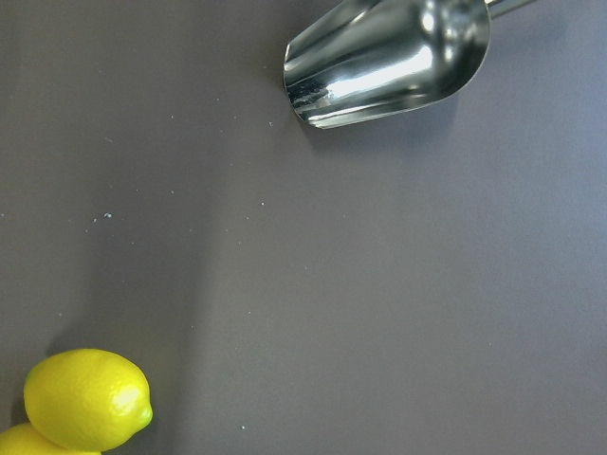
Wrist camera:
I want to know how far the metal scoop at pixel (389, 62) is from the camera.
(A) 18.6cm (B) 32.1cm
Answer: (B)
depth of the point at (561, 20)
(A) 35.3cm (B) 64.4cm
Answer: (A)
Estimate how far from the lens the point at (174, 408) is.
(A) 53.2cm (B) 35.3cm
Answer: (B)
